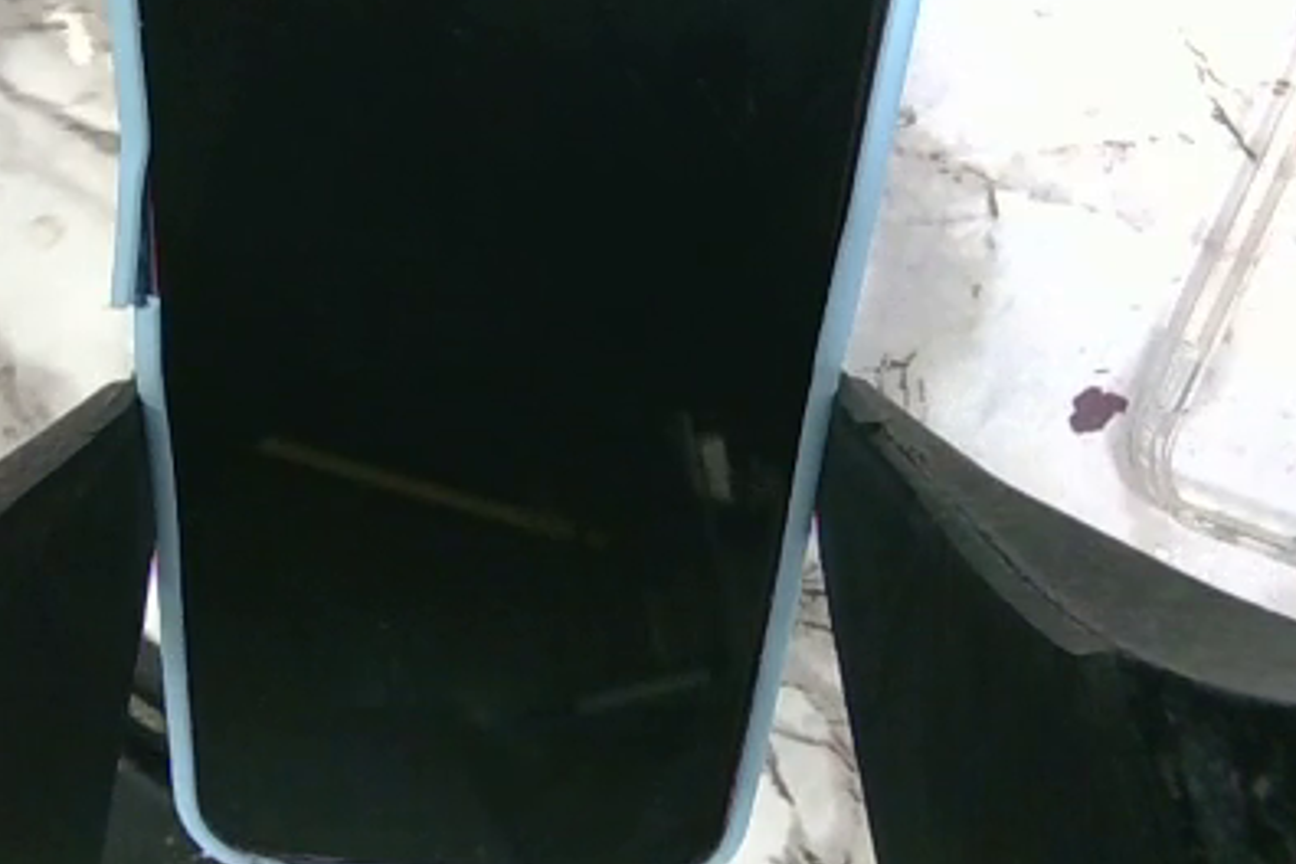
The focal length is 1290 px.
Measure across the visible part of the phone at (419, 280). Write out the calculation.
Actual size ≈ 7.4 cm
Edge pixels: (120, 262), (852, 307)
Size in pixels = √((852 − 120)² + (307 − 262)²) = 733 px
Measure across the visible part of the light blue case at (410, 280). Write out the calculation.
Actual size ≈ 7.4 cm
Edge pixels: (117, 261), (855, 309)
Size in pixels = √((855 − 117)² + (309 − 261)²) = 740 px
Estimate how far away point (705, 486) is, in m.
0.139
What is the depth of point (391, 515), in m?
0.141
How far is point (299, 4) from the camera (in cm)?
11.8
